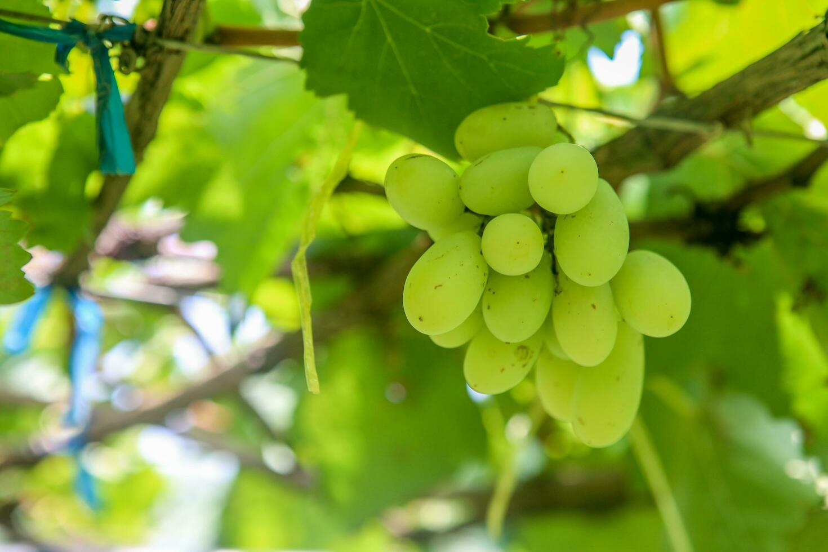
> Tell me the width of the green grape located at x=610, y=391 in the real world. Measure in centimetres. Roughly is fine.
2cm
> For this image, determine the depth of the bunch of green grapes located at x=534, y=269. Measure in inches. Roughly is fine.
13in
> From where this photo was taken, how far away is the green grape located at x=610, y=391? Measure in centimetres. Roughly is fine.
34cm
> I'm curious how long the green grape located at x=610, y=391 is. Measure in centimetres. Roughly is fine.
4cm
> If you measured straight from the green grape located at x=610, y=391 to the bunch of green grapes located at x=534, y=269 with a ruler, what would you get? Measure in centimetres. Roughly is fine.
5cm
